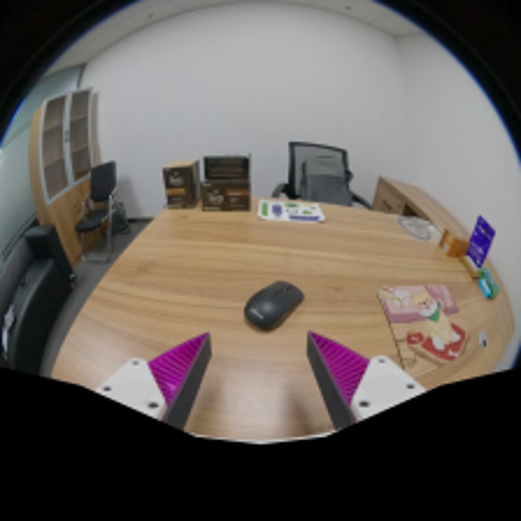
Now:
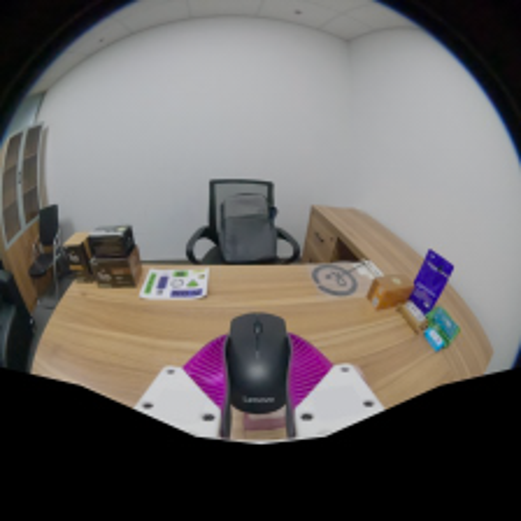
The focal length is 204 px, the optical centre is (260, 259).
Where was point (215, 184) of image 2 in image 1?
[294, 146]
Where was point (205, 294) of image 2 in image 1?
[323, 219]
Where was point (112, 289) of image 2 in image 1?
[222, 212]
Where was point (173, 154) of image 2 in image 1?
[246, 117]
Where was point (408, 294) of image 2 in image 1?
[466, 248]
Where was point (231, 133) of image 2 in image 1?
[303, 103]
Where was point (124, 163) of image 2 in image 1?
[194, 123]
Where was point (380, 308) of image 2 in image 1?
[448, 254]
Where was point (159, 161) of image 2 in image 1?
[232, 123]
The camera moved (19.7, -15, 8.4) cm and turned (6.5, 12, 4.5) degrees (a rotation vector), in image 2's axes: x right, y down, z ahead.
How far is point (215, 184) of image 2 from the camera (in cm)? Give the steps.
Same point in image 1: (294, 146)
Lens distortion: too large to triangulate
Estimated depth ≈ 120.8 cm
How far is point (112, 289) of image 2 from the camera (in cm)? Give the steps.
Same point in image 1: (222, 212)
Lens distortion: too large to triangulate
Estimated depth ≈ 48.3 cm
